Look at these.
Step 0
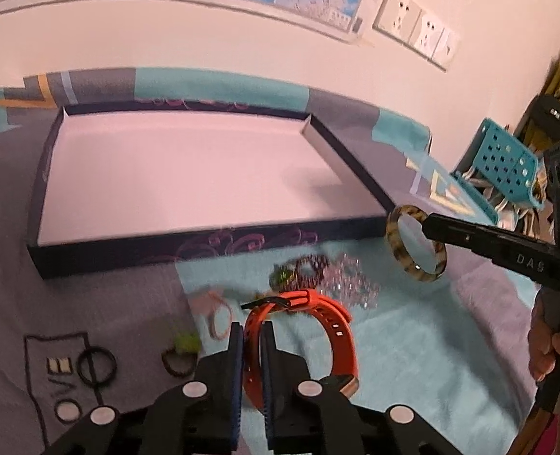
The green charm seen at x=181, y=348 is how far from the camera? 141 millimetres
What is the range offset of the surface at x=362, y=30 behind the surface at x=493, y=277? 69 millimetres
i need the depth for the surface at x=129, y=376 123 millimetres
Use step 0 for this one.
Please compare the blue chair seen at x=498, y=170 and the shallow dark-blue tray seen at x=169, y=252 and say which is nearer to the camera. The shallow dark-blue tray
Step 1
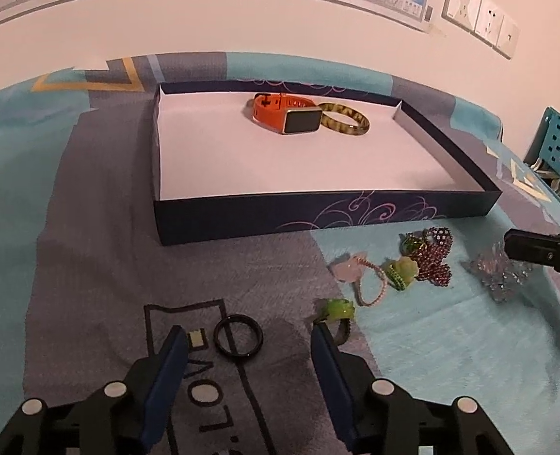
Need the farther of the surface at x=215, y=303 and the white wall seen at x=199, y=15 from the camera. The white wall seen at x=199, y=15
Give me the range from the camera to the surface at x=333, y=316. 139 millimetres
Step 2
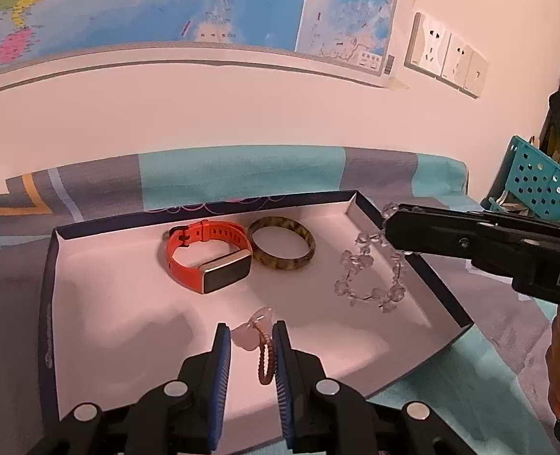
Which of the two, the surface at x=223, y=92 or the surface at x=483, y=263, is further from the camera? The surface at x=223, y=92
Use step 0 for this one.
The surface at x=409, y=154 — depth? 516 millimetres
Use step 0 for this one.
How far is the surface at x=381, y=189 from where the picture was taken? 291 millimetres
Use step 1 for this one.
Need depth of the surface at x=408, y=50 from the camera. 387 millimetres
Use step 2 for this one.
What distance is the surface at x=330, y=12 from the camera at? 266 millimetres
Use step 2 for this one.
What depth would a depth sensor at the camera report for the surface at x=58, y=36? 162 millimetres
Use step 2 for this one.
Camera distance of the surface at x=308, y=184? 374 millimetres
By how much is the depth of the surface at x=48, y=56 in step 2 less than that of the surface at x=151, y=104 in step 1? 107 millimetres
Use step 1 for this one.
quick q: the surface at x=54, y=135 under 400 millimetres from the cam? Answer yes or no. Yes
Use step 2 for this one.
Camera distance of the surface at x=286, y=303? 218 millimetres
